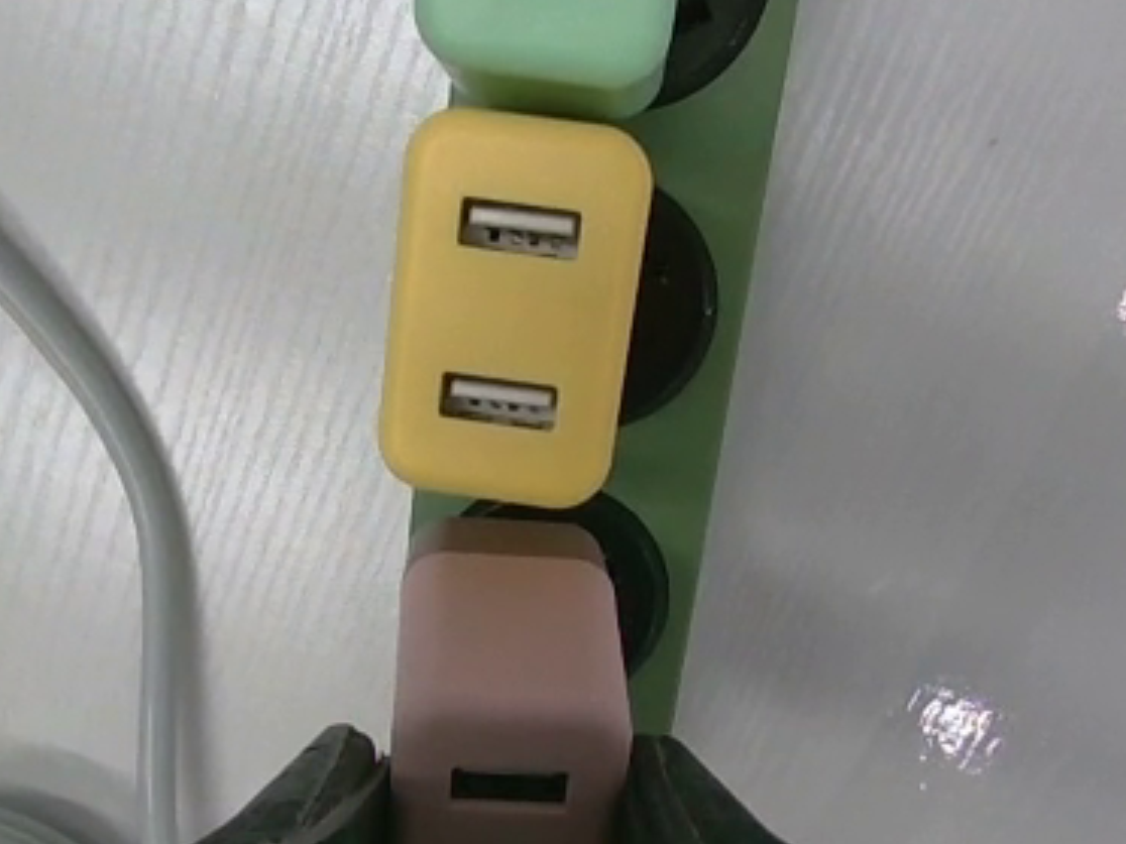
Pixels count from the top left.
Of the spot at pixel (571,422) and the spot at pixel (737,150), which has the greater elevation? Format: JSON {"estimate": "spot at pixel (571,422)"}
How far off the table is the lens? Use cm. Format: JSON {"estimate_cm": 20.4}
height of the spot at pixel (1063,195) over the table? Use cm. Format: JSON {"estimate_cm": 0.0}
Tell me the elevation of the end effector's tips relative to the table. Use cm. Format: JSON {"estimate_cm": 7.0}
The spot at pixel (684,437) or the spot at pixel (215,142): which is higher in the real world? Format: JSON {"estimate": "spot at pixel (684,437)"}
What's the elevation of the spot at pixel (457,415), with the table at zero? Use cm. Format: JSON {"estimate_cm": 7.5}
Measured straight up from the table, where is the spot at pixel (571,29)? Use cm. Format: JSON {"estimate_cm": 7.6}
